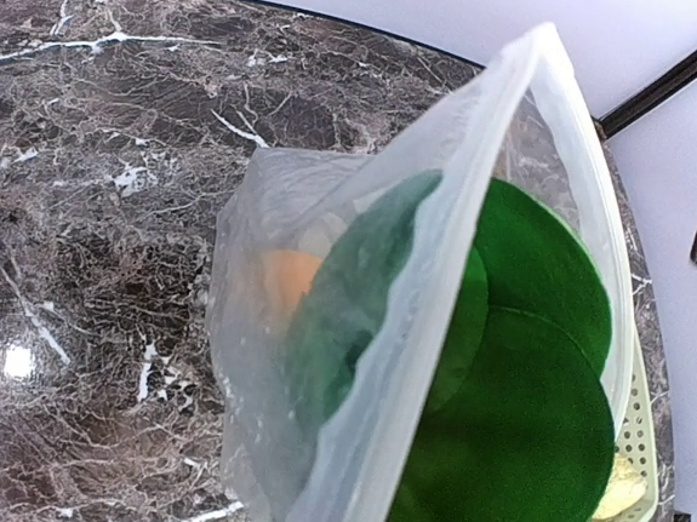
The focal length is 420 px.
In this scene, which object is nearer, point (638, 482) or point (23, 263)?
point (23, 263)

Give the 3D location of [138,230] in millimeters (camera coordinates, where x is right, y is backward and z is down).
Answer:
(-149, -271, -21)

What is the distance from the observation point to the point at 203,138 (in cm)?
31.4

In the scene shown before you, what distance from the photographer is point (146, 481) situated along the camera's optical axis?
0.085 m

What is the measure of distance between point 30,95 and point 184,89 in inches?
5.54

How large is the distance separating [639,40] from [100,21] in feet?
2.399

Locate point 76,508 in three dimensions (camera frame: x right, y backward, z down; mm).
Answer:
(-52, -58, 49)

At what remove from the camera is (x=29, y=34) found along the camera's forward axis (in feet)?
0.893

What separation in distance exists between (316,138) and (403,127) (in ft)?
0.330

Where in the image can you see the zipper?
(436, 288)

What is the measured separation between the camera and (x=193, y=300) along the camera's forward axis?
27.2 centimetres

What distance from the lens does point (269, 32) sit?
1.255 feet

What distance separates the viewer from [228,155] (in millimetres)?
318

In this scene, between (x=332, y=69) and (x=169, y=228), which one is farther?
(x=332, y=69)

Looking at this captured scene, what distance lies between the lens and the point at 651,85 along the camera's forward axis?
22.37 inches

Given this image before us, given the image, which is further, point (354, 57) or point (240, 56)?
point (354, 57)

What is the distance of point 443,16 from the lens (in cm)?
46.4

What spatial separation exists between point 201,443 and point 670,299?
0.712 meters
